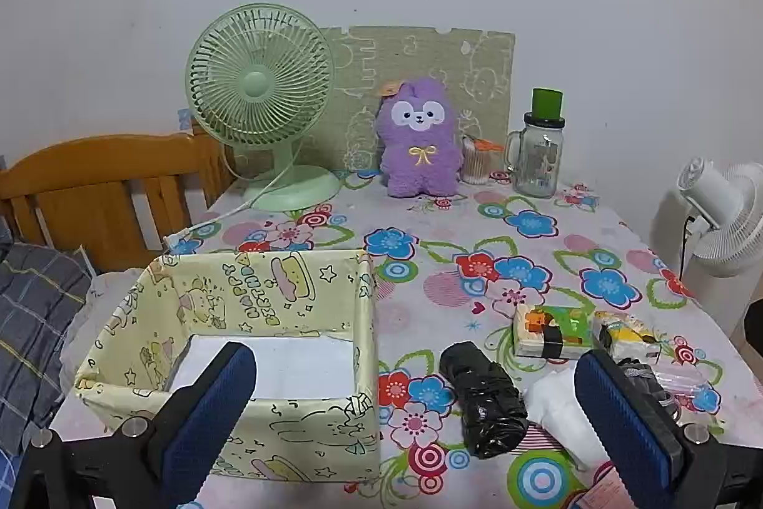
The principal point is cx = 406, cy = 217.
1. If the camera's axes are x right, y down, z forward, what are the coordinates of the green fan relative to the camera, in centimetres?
(-20.3, -22.8, 45.1)
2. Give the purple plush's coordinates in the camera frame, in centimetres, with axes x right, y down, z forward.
(1.4, -12.2, 62.3)
